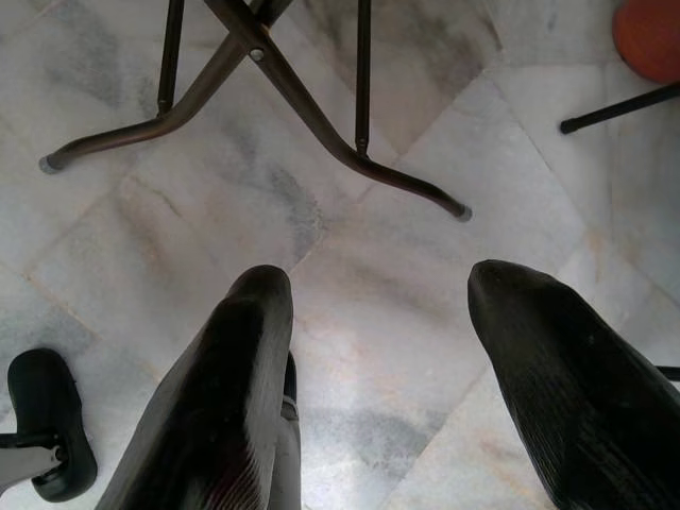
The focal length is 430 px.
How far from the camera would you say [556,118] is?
31.10 inches

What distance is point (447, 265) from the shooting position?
69.2cm

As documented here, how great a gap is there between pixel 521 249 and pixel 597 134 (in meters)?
0.296

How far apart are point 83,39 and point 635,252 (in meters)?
0.999

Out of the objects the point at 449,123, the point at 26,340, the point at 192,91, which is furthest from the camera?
the point at 449,123

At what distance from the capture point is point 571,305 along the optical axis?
7.2 cm

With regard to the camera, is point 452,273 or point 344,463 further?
point 452,273

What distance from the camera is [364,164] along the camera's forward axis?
53.5 cm

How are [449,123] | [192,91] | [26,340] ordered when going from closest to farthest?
[192,91]
[26,340]
[449,123]

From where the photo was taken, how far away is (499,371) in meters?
0.087

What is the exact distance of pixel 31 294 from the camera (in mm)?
593

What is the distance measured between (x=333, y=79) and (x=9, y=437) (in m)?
0.659

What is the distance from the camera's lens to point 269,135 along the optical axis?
2.233ft

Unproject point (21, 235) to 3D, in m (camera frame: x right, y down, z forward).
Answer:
(-0.454, -0.019, 0.604)

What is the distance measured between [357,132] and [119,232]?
1.229 ft

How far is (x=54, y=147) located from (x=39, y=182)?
5.7 centimetres

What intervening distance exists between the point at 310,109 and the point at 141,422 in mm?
391

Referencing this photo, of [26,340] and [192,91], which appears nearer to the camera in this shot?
[192,91]

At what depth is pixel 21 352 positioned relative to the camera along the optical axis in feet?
1.902

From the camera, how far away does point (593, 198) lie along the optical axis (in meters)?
0.776

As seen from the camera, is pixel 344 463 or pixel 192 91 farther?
pixel 344 463

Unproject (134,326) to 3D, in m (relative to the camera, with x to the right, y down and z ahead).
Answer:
(-0.294, 0.110, 0.606)

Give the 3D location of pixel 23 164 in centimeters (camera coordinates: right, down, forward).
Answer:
(-46.2, -12.4, 62.0)
